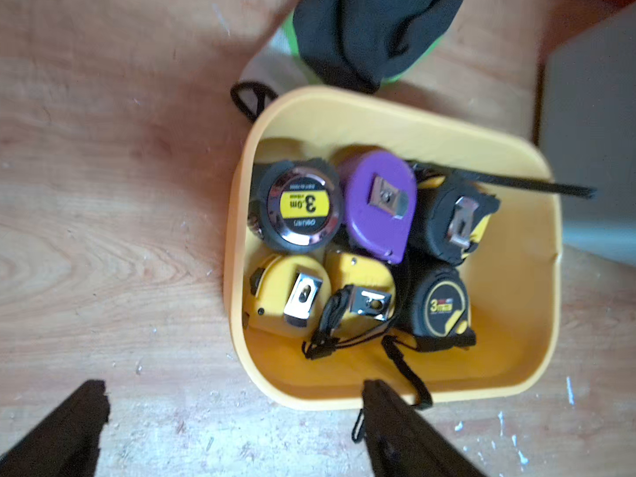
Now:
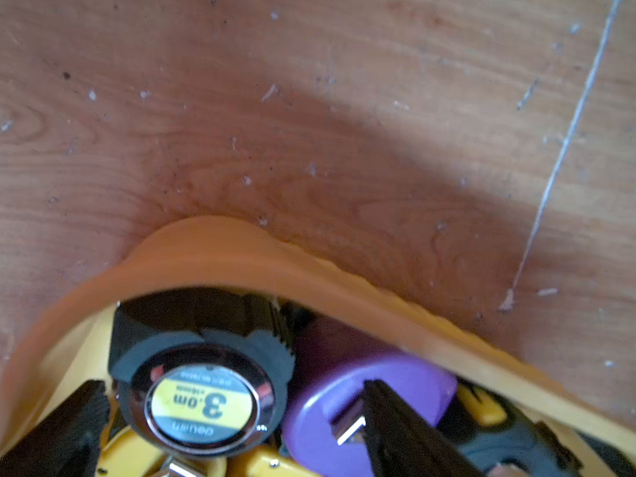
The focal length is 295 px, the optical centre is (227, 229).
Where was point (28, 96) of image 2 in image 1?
[216, 257]
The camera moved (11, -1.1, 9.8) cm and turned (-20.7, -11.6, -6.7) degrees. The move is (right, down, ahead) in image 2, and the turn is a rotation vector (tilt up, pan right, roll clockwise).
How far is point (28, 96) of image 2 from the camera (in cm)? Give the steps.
Same point in image 1: (216, 257)
Lens distortion: small, but non-square pixels can throw off triangulation
Estimated depth ~ 10.7 cm
